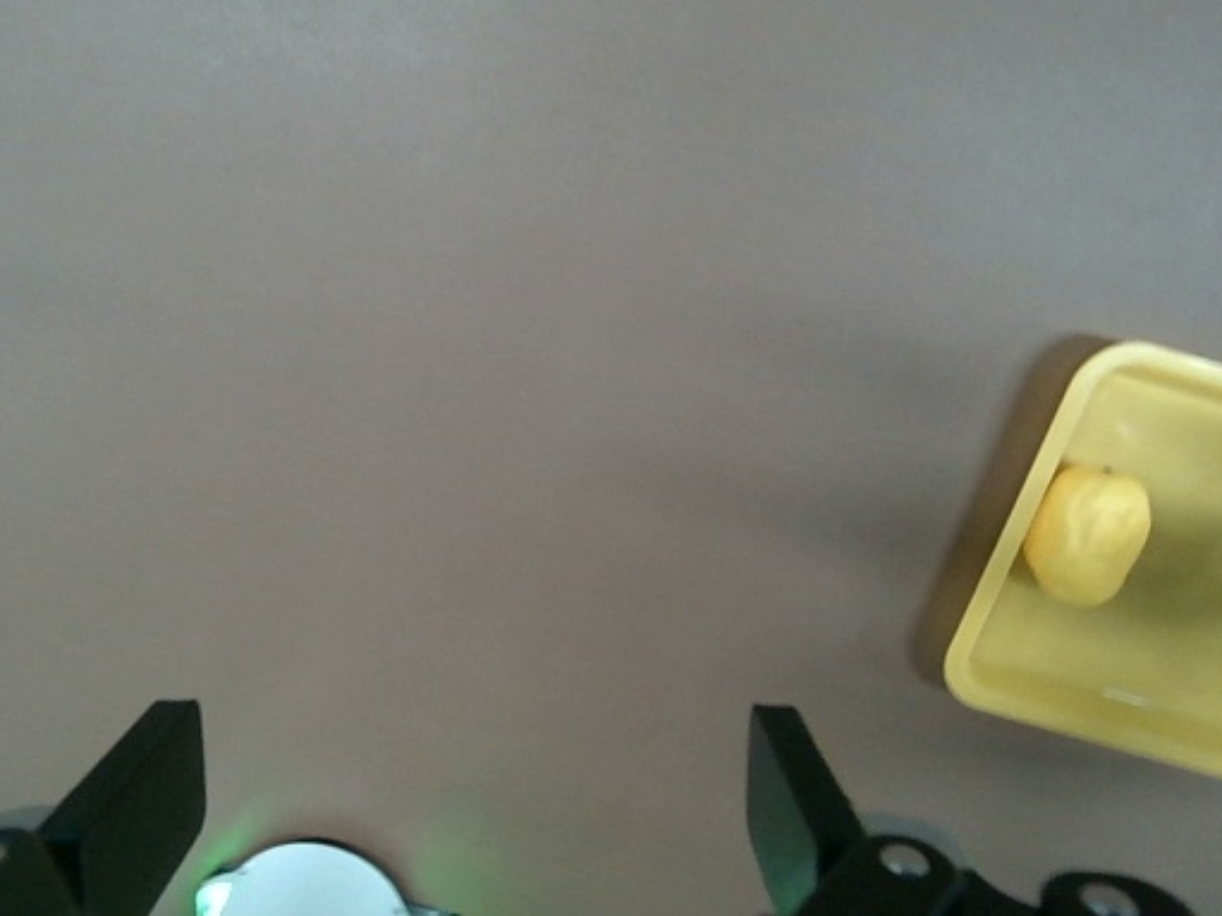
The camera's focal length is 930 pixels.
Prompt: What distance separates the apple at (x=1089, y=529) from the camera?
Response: The apple at (x=1089, y=529) sits about 53.4 centimetres away.

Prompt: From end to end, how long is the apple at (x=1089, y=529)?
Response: 8.3 centimetres.

